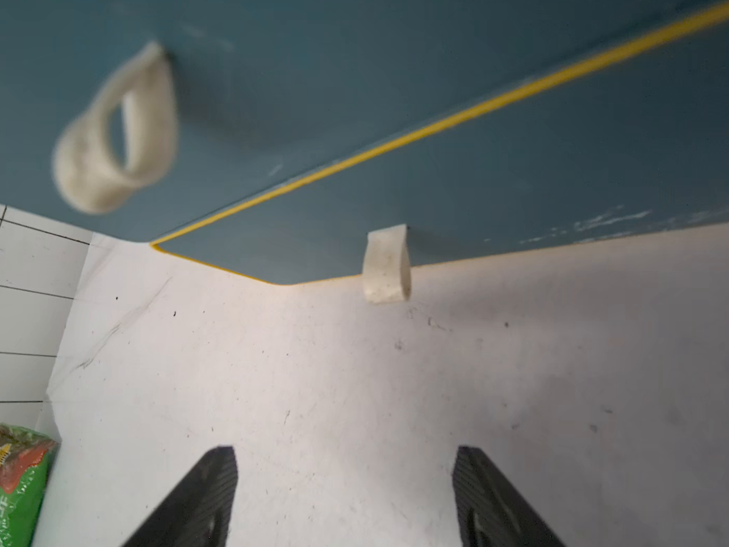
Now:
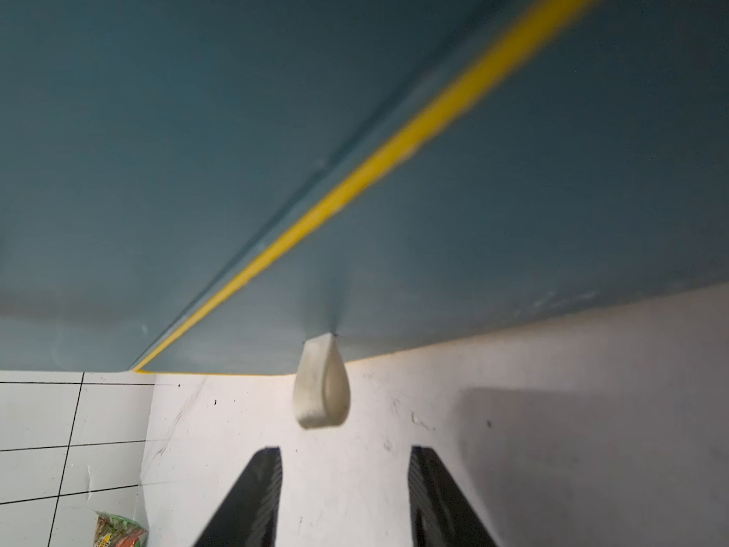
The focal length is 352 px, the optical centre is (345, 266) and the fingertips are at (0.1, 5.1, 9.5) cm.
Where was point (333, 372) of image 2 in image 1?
[406, 257]
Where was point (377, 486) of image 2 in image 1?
[385, 379]
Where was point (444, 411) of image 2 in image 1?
[463, 316]
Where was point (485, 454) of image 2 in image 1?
[500, 349]
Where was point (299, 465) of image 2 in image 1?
[290, 367]
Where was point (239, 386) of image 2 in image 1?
[212, 298]
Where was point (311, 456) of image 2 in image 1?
[306, 357]
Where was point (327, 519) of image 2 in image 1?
[322, 408]
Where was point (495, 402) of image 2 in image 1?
[514, 308]
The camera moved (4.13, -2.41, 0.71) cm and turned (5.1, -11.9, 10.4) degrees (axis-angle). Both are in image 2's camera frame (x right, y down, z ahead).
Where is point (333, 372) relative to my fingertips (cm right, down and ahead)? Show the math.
Same point in image 1: (406, 257)
Lens distortion: small
With the camera's turn undone = (406, 257) rotated by (-5.1, 11.9, -10.4) degrees = (485, 270)
Shift in x = 485 - 333 = 152 px
Pixels from centre = 485 - 345 = 140 px
Depth = (focal length * move right - pixels from centre * move ahead) / shift = (352 * 4.13 - 140 * 0.71) / 152 = (1453.76 - 99.4) / 152 = 1354.36 / 152 = 8.9 cm
Right of the camera: about -0.3 cm
Down from the camera: about 2.5 cm
Offset = (right, down, depth) - fingertips = (-0.3, 2.5, 8.9) - (0.1, 5.1, 9.5) = (-0.4, -2.6, -0.6) cm
Would closing now pinch that exact spot? no
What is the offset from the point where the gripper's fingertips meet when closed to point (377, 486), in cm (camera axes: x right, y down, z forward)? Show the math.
Same point in image 1: (385, 379)
Lens distortion: small
With the camera's turn undone = (385, 379) rotated by (-5.1, 11.9, -10.4) degrees = (489, 405)
Shift in x = 489 - 377 = 112 px
Pixels from centre = 489 - 345 = 144 px
Depth = (focal length * move right - pixels from centre * move ahead) / shift = (352 * 4.13 - 144 * 0.71) / 112 = (1453.76 - 102.24) / 112 = 1351.52 / 112 = 12.1 cm
Right of the camera: about 1.1 cm
Down from the camera: about 7.0 cm
Offset = (right, down, depth) - fingertips = (1.1, 7.0, 12.1) - (0.1, 5.1, 9.5) = (1.0, 1.9, 2.6) cm
Would closing now pinch that exact spot? no
